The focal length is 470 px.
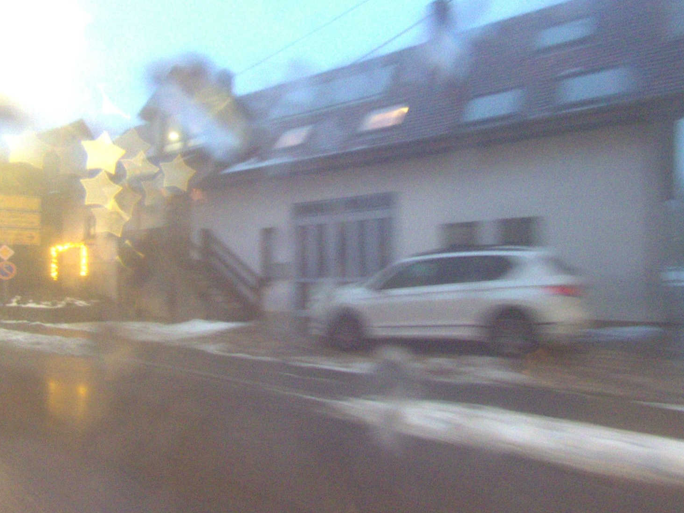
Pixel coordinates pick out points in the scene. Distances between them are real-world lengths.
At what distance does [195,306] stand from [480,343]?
28.5 ft

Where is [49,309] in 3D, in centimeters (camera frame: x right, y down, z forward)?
(-888, 156, 1360)

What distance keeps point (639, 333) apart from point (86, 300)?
1536 centimetres

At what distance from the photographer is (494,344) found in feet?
25.0

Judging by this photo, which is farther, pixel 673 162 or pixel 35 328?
pixel 35 328

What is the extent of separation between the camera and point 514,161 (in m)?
9.61

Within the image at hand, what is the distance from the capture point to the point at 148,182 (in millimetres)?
12641

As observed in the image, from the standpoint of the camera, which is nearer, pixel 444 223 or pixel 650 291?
pixel 650 291

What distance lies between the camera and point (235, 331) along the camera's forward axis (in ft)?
34.8

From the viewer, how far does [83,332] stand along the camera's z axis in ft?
37.9

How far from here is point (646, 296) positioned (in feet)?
27.8

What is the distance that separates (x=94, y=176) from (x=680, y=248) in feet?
58.3

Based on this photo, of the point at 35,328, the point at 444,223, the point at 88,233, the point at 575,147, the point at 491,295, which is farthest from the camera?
the point at 88,233

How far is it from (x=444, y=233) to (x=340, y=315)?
3351 mm

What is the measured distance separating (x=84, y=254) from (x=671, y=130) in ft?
56.4

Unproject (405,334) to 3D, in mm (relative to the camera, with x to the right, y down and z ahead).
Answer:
(1045, 1250, 7753)

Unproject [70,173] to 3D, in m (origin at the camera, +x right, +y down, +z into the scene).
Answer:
(-12.34, -3.65, 20.44)

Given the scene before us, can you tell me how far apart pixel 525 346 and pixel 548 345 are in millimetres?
458

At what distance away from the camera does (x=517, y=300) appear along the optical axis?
23.0ft

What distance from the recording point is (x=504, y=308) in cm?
710

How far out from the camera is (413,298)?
7683mm

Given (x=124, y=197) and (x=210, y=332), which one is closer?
(x=210, y=332)

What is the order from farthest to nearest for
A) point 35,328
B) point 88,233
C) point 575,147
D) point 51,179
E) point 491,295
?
1. point 51,179
2. point 88,233
3. point 35,328
4. point 575,147
5. point 491,295
